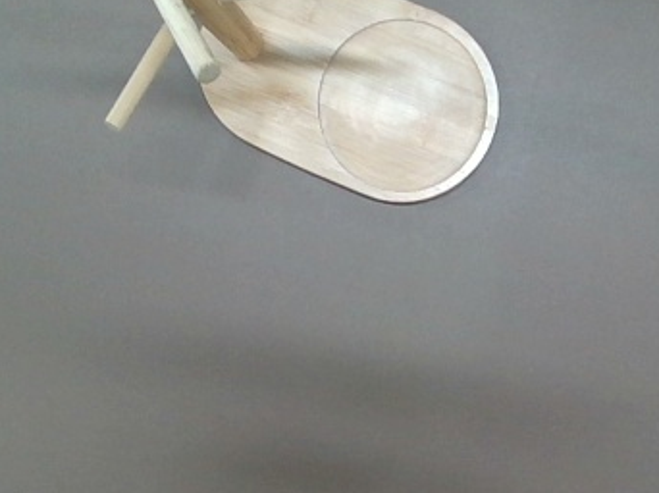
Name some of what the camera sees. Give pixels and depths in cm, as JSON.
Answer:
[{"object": "rack", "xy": [340, 97], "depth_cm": 54.7}]

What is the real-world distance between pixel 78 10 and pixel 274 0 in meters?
0.142

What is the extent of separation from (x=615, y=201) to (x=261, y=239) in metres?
0.260

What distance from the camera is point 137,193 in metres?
0.570

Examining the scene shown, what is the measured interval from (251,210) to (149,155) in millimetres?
84

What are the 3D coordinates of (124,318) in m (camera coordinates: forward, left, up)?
(0.574, 0.153, -0.055)

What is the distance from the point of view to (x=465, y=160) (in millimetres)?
537

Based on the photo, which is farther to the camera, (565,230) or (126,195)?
(126,195)

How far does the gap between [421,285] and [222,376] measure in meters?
0.164

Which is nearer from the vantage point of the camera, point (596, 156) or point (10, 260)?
point (596, 156)

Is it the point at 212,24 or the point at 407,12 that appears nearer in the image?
the point at 212,24

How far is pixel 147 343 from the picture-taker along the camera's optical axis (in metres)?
0.573

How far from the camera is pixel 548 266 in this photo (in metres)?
0.537

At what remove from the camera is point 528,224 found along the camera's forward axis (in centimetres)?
53.8

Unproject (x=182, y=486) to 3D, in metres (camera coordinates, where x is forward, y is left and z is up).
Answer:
(0.574, 0.114, -0.186)

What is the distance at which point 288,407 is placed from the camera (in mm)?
562

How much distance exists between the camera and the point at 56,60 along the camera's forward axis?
57.3cm

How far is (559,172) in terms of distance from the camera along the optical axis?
1.753 ft
